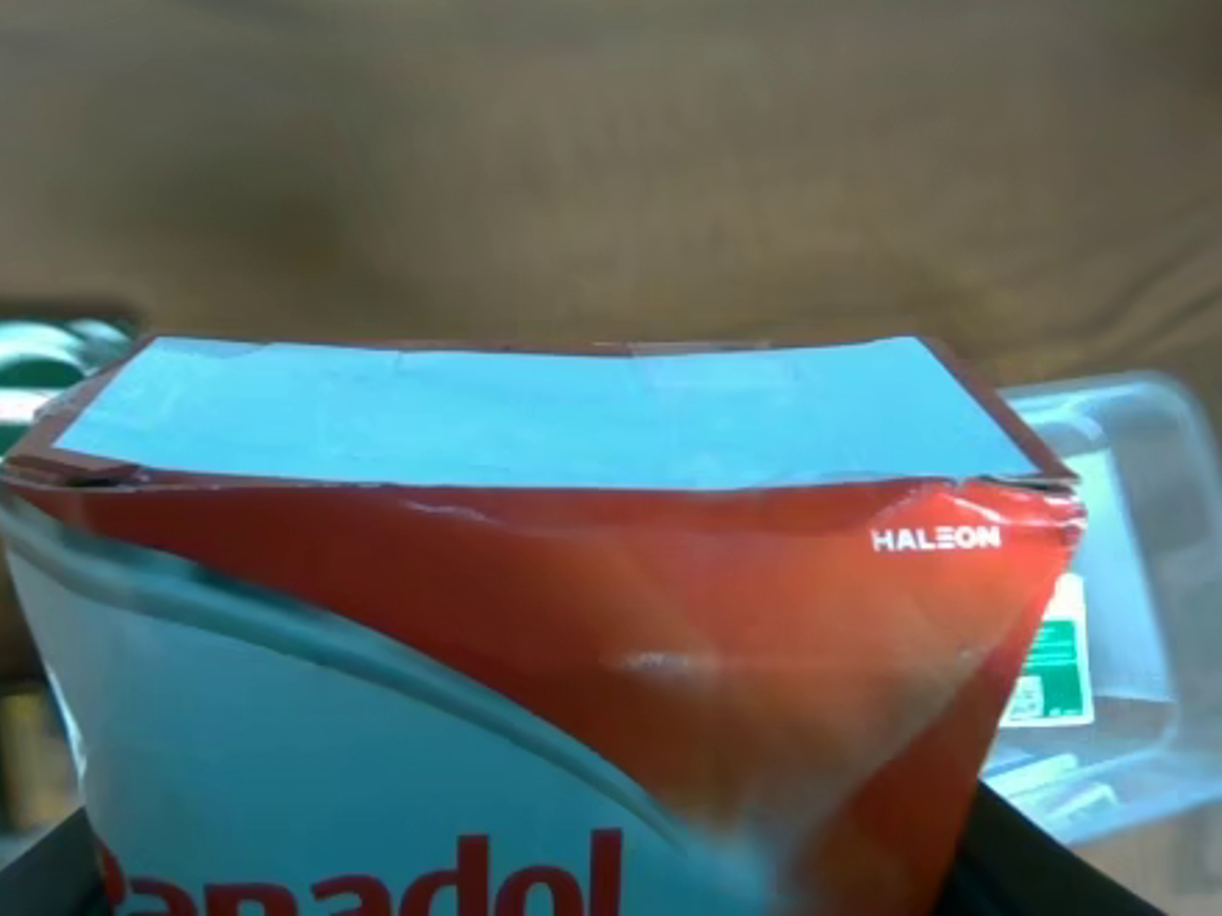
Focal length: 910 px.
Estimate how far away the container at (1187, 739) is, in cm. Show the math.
Actual span ≈ 19.0 cm
Edges: (1050, 384), (1159, 819)
Span in the image = √((1159 − 1050)² + (819 − 384)²) = 448 px
Depth = focal length × actual span ÷ span in the image = 910 × 19.0 ÷ 448 = 38.6 cm
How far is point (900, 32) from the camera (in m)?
0.44
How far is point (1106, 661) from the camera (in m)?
0.39
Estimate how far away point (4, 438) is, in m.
0.29
